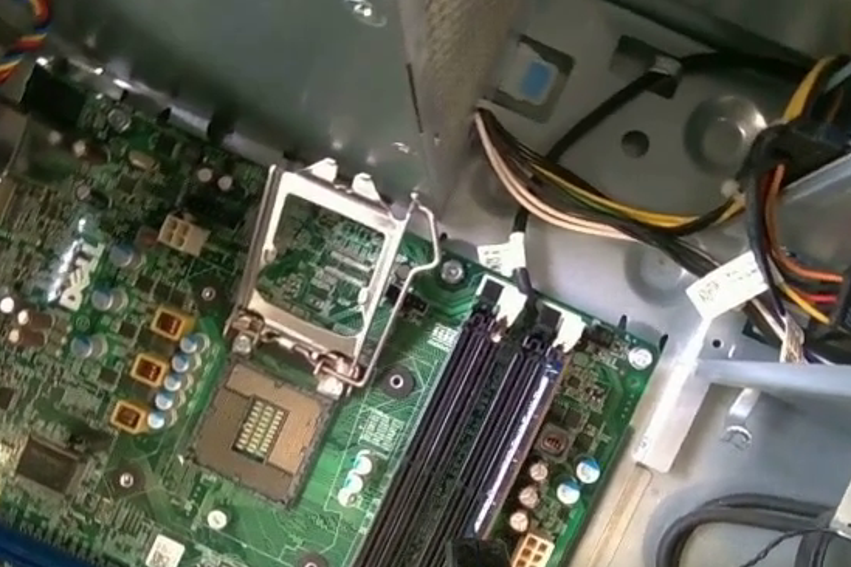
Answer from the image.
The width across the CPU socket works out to 4 cm.
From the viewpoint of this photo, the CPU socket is 22 cm away.
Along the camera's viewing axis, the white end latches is 20 cm out.
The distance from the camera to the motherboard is 21 cm.
